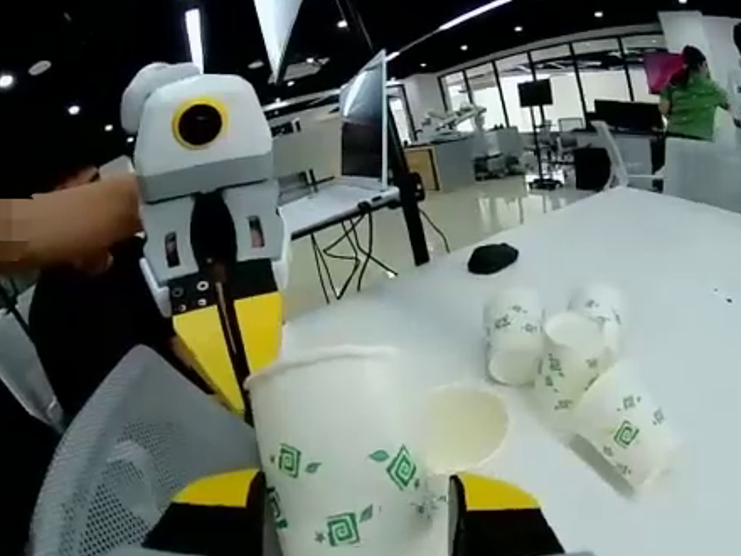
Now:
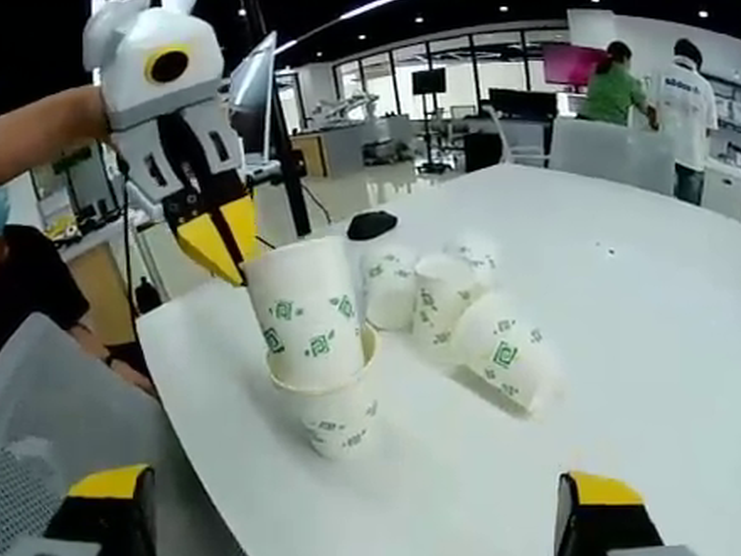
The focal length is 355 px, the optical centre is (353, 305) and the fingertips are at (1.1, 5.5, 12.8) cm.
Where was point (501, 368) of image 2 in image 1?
[619, 447]
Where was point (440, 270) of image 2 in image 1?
[568, 334]
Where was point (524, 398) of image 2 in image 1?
[636, 479]
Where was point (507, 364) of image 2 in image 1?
[626, 445]
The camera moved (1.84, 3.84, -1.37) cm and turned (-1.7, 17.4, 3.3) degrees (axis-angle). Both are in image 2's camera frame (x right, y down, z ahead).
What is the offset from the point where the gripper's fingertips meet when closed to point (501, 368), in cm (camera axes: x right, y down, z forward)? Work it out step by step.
In image 1: (619, 447)
Lens distortion: too large to triangulate
Estimated depth ≈ 25.5 cm
Right of the camera ≈ 11.4 cm
Down from the camera ≈ 4.9 cm
From the fingertips = (right, down, depth) − fingertips = (11.4, 4.9, 25.5) − (1.1, 5.5, 12.8) = (10.3, -0.6, 12.7) cm
Between the fingers? no
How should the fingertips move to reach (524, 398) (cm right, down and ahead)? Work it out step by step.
In image 1: (636, 479)
Lens distortion: too large to triangulate
Estimated depth ≈ 24.4 cm
Right of the camera ≈ 13.2 cm
Down from the camera ≈ 7.2 cm
From the fingertips = (right, down, depth) − fingertips = (13.2, 7.2, 24.4) − (1.1, 5.5, 12.8) = (12.1, 1.7, 11.6) cm
Between the fingers? no
